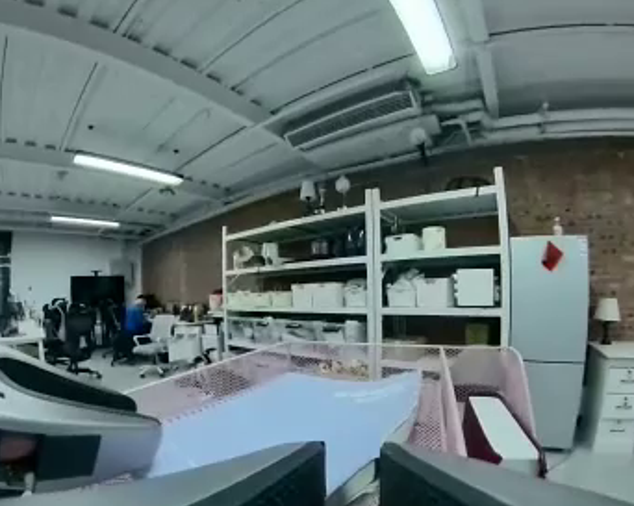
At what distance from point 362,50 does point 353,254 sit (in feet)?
5.28

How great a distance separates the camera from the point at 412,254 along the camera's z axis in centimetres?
205.3

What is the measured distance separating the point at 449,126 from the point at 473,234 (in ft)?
3.27

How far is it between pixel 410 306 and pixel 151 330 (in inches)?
165.51

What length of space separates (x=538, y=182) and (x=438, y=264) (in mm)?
1177

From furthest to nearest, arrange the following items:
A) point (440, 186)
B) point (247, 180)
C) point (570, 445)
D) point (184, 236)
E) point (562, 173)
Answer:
point (184, 236)
point (247, 180)
point (440, 186)
point (562, 173)
point (570, 445)

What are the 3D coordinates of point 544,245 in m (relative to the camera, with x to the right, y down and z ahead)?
(1.472, -0.105, 1.506)

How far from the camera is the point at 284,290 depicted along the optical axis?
3.43m

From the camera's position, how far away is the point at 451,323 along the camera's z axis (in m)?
2.19

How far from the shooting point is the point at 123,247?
18.030 ft

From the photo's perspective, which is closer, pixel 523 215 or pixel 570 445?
pixel 570 445

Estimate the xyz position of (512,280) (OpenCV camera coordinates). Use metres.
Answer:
(1.300, 0.145, 1.601)

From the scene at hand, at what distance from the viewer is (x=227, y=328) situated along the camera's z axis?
3231 millimetres

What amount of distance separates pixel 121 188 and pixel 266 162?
240.7 centimetres

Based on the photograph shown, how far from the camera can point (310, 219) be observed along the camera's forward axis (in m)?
2.65

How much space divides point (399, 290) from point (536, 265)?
1.00 metres

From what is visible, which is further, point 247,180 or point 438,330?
point 247,180

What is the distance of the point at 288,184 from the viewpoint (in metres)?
3.67

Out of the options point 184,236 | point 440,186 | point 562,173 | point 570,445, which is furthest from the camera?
point 184,236

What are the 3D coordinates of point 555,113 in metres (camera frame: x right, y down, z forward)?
(1.780, -1.171, 1.672)

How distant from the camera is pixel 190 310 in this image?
4394mm

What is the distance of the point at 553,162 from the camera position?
1957mm

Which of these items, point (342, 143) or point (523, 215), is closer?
point (523, 215)
